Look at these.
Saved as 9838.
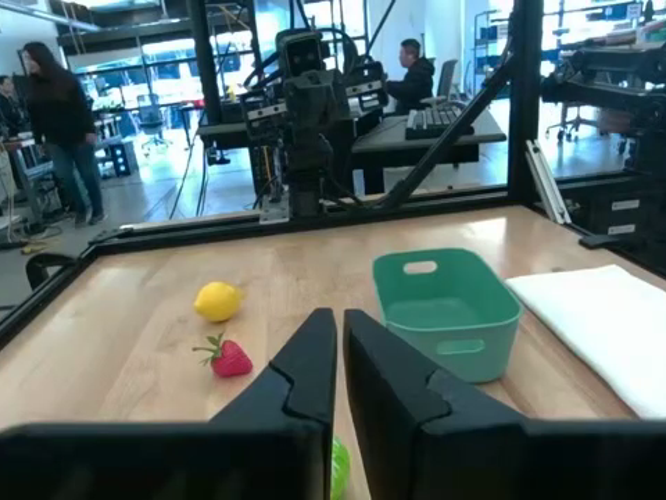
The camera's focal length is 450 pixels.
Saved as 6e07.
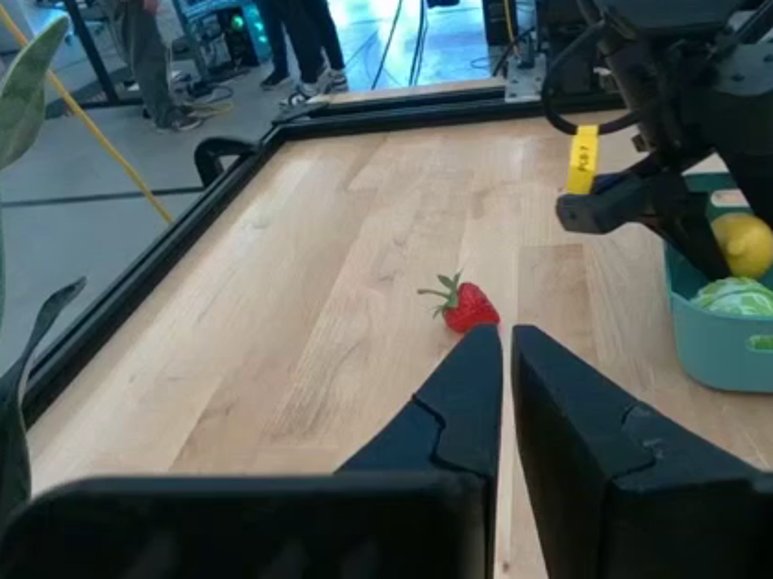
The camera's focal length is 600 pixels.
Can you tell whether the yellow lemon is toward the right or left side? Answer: right
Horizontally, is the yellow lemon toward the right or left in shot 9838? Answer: left
